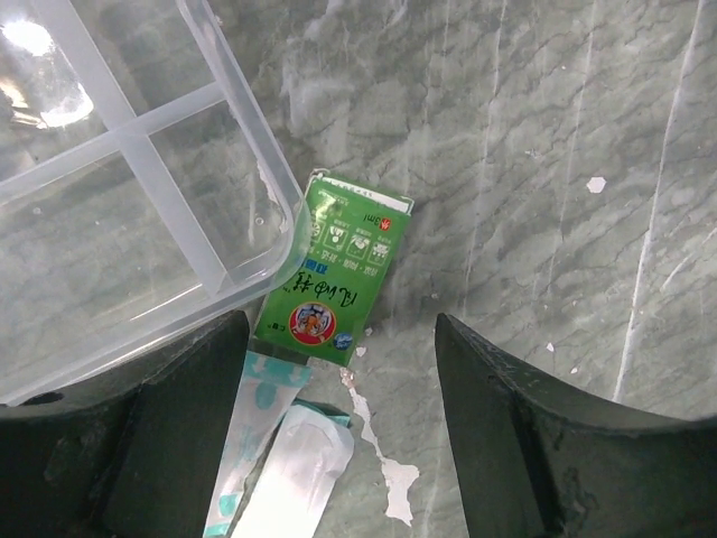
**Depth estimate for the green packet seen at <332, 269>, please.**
about 14.0 cm

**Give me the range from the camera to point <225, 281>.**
about 15.6 cm

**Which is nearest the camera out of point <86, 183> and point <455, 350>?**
point <455, 350>

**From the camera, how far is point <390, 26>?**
about 14.2 cm

